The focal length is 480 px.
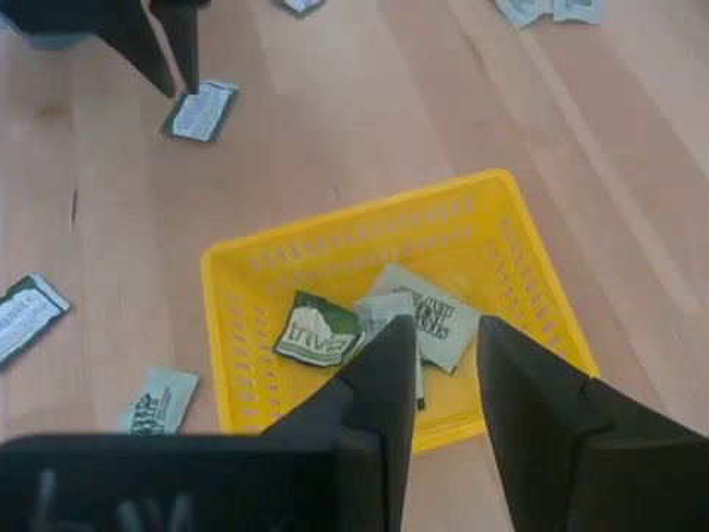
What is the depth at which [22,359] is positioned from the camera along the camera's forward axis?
0.286m

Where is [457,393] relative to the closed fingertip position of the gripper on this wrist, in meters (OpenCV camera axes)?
(0.031, 0.046, 0.130)

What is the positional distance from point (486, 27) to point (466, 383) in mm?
258

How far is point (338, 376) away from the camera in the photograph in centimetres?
7.5

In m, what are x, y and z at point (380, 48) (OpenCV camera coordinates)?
(0.019, -0.159, 0.345)

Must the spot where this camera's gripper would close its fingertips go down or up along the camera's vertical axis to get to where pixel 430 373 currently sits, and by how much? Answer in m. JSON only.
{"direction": "down", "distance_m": 0.037}

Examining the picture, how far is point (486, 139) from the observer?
11.83 inches

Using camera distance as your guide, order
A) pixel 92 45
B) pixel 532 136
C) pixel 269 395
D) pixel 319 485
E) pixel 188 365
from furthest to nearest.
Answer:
pixel 92 45 > pixel 532 136 > pixel 188 365 > pixel 269 395 > pixel 319 485

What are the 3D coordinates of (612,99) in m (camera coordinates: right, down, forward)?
(0.171, -0.110, 0.299)

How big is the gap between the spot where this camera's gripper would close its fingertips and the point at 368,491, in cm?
6.3

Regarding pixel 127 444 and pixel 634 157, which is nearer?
pixel 127 444

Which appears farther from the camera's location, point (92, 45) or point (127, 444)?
point (92, 45)

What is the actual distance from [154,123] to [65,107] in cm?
7.3

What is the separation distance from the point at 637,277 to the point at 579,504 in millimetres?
233

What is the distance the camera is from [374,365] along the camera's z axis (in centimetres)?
7.8

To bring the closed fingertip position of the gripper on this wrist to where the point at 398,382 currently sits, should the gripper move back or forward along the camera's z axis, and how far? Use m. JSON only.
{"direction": "back", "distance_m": 0.035}

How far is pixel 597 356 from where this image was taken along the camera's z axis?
9.35 inches

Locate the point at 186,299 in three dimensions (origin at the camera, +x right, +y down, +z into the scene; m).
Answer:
(-0.096, 0.019, 0.286)

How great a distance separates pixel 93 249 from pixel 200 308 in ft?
0.278

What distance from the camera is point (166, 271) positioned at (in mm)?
296

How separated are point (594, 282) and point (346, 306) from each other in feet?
0.455

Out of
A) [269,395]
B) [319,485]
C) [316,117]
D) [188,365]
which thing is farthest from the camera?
[316,117]

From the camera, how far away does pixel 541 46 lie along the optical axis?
32.6cm

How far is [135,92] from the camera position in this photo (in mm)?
359

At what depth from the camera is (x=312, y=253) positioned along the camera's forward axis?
243 mm

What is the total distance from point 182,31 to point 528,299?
9.09 inches

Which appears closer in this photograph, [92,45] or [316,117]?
[316,117]
